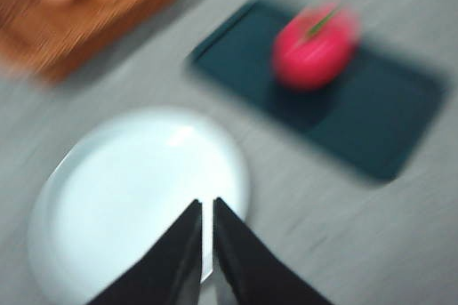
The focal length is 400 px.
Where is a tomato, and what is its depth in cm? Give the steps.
Position in the image: (316, 45)
Endpoints: (290, 21), (341, 72)
Size in pixels = √((341 − 290)² + (72 − 21)²) = 72 px
True size ≈ 7.5 cm
Depth = focal length × true size / size in pixels = 400 × 7.5 / 72 = 41.7 cm
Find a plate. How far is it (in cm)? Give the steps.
Position in the image: (124, 183)
Endpoints: (28, 231), (247, 176)
Size in pixels = √((247 − 28)² + (231 − 176)²) = 226 px
True size ≈ 21.0 cm
Depth = focal length × true size / size in pixels = 400 × 21.0 / 226 = 37.2 cm
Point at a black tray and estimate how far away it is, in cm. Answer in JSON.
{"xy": [369, 118], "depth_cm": 42.1}
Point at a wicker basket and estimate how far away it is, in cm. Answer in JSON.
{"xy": [27, 36], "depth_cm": 52.7}
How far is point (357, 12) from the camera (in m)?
0.53
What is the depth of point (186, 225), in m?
0.10
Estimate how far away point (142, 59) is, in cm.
50.0
